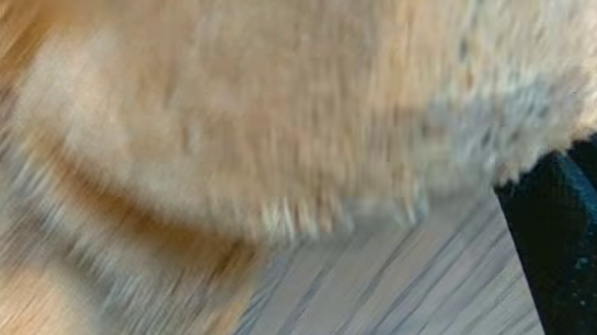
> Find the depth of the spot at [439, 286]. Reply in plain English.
It's roughly 7.4 inches from the lens.
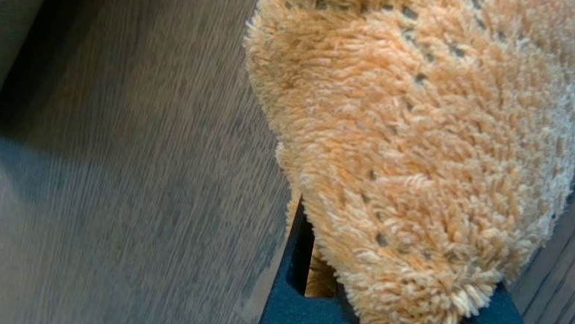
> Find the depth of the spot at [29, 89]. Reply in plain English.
It's roughly 11.9 inches from the lens.
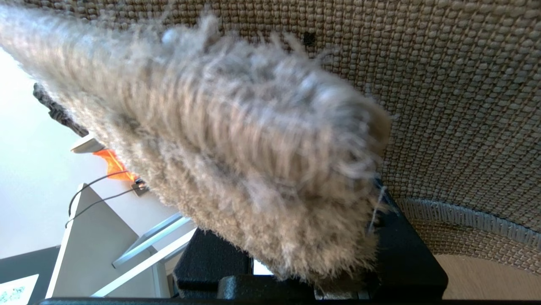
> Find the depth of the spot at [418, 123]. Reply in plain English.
It's roughly 4.4 inches from the lens.
